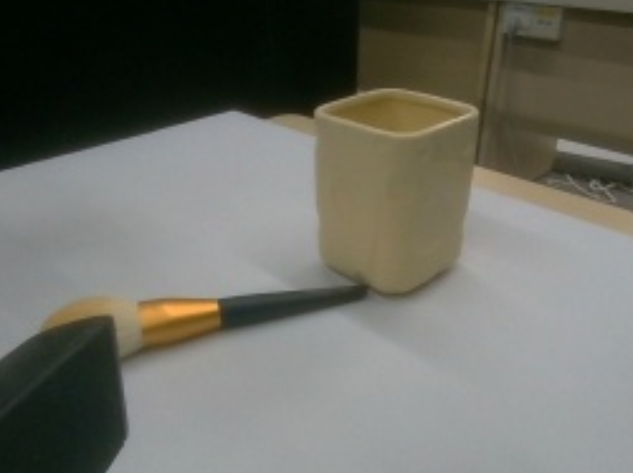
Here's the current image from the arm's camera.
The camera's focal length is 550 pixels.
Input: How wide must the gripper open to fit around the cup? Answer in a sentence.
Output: The breadth of the cup is about 3.8 inches.
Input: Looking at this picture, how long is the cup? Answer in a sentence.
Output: The length of the cup is about 5.5 inches.
